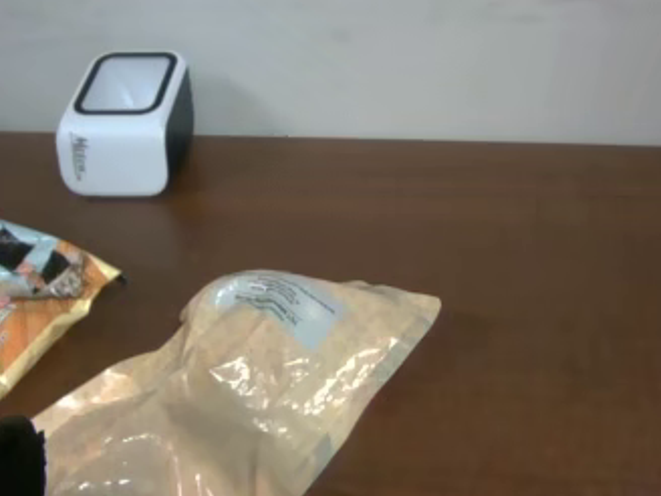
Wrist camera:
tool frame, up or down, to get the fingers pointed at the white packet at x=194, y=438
Down.

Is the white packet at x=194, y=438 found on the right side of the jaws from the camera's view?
no

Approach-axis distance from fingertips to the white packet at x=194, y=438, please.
About 14.8 centimeters.

